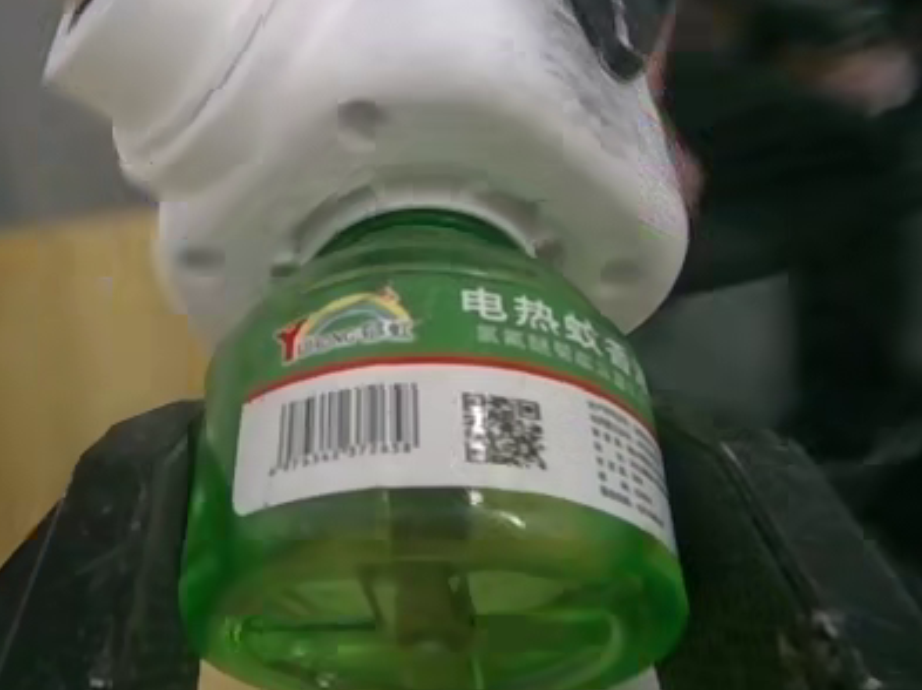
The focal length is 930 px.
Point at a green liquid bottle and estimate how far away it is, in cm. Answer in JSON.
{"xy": [430, 494], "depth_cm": 6.2}
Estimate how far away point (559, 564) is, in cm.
6.4
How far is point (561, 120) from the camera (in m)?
0.086
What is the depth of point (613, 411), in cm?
7.1
